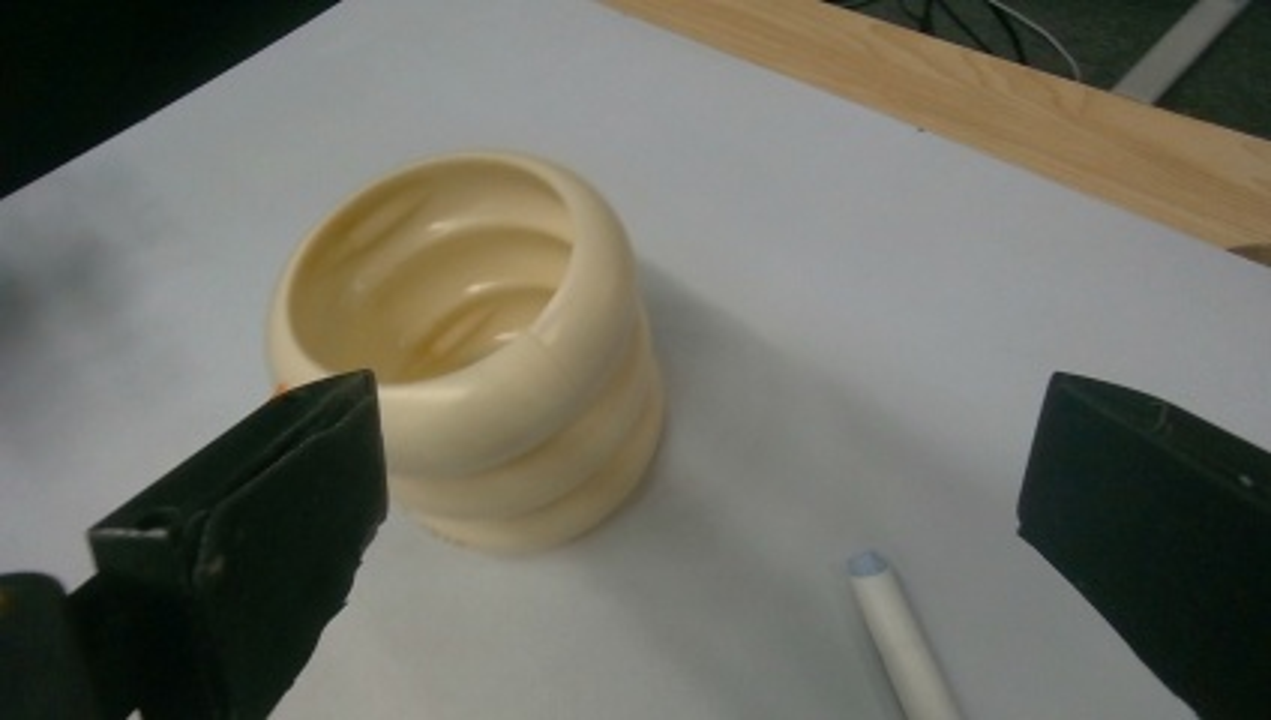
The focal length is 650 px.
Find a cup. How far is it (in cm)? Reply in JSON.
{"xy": [457, 286], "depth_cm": 23.5}
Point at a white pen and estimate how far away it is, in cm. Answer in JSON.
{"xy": [903, 646], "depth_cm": 18.6}
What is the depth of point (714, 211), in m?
0.30
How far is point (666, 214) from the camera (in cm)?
30.2
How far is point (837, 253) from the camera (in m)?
0.28
